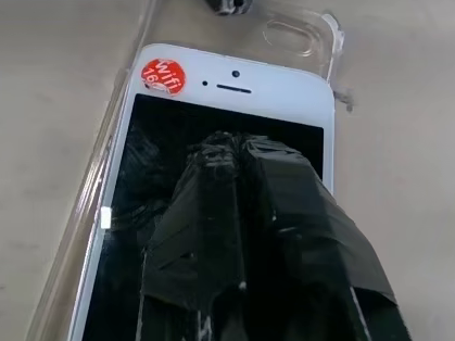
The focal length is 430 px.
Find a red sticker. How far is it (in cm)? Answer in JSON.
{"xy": [165, 75], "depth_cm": 11.3}
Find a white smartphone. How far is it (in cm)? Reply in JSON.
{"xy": [187, 93], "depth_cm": 11.1}
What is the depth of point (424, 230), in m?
0.111
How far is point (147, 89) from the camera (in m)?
0.111
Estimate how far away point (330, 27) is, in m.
0.132
